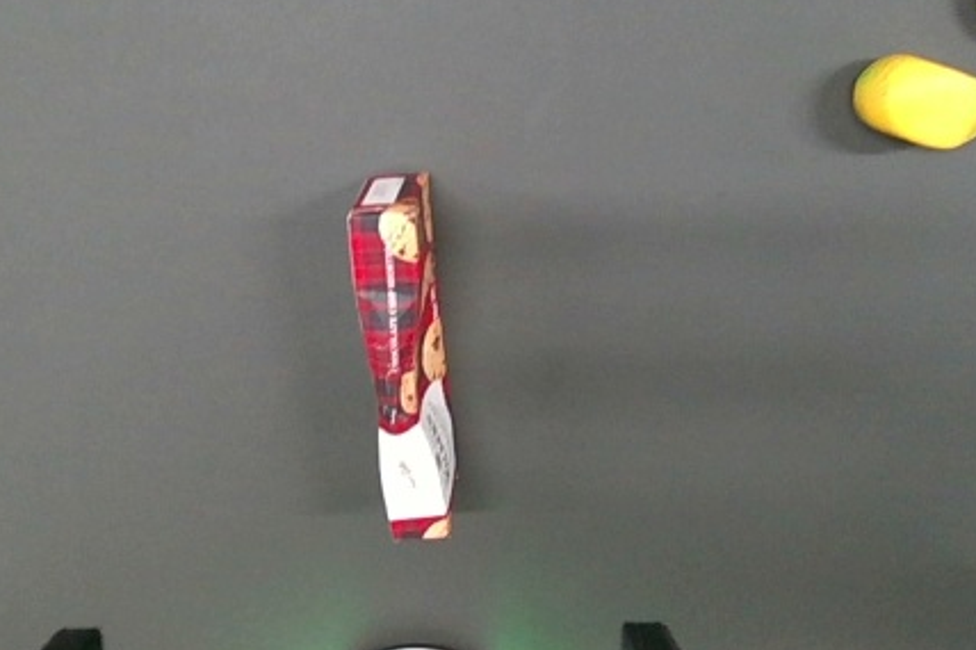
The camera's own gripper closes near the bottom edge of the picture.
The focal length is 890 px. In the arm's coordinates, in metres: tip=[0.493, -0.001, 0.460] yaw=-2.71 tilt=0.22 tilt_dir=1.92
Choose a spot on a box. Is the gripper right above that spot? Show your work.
Box: at (393, 229)
Going straight down, the gripper lands at: (410, 164)
Error right in the image ≈ -0.008 m
Error up in the image ≈ -0.020 m
Image right, in the arm's axes = (cos(yaw), sin(yaw)) = (cos(-2.71), sin(-2.71)) = (-0.908, -0.418)
Image up, in the arm's axes = (-sin(yaw), cos(yaw)) = (0.418, -0.908)
Move = error right × image right + error up × image up = -0.008 × (-0.908, -0.418) + (-0.020) × (0.418, -0.908) = (-0.001, 0.022) m
New position = tip + move = (0.493, -0.001) + (-0.001, 0.022) = (0.492, 0.021) m
Length of the move = √((-0.001)² + 0.022²) = 0.022 m
Lined up (within 0.02 m)? 0.022 ≥ 0.02, so no
